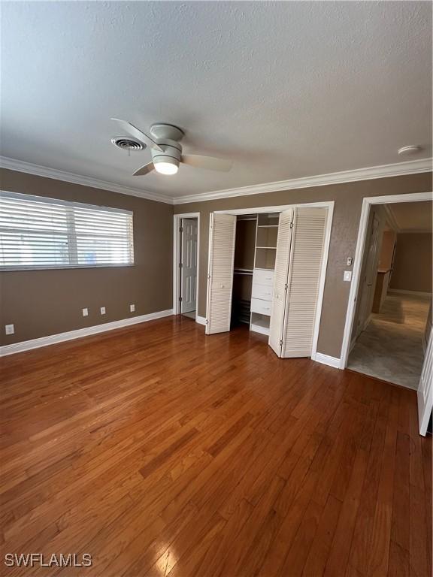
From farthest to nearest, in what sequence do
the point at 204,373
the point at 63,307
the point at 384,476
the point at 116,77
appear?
1. the point at 63,307
2. the point at 204,373
3. the point at 384,476
4. the point at 116,77

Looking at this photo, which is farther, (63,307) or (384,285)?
(384,285)

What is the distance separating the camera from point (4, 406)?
6.95 ft

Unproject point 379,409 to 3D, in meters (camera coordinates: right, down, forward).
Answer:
(1.64, 1.22, 2.30)

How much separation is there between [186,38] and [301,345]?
332 centimetres

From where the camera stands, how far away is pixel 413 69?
119 centimetres

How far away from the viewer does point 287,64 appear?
122 cm

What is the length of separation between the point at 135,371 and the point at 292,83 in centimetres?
303

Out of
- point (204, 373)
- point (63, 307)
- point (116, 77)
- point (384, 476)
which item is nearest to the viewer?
point (116, 77)

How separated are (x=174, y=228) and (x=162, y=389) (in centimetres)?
340

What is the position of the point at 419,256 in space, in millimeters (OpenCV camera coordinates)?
(7479, -1175, 8383)

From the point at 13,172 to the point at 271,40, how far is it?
336cm

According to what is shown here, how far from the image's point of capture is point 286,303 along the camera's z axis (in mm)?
3182

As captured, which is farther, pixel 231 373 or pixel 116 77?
pixel 231 373

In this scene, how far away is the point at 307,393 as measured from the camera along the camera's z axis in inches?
99.3

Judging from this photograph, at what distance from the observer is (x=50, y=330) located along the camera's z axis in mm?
3412

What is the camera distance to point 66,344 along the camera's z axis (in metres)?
3.46

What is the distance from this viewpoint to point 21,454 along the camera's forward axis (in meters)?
1.66

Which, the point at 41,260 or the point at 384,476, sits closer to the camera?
the point at 384,476

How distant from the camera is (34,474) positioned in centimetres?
152

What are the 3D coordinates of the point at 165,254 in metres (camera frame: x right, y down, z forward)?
(-1.07, -0.72, 4.81)

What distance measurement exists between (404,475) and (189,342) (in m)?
2.80

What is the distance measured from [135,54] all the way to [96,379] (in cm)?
284
